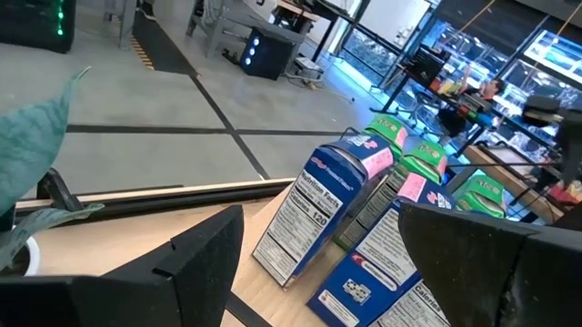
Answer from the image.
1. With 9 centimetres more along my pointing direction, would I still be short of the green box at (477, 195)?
Yes.
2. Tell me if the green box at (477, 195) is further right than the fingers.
Yes.
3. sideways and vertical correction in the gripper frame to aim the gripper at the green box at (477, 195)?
14.8 centimetres to the right, 5.5 centimetres down.
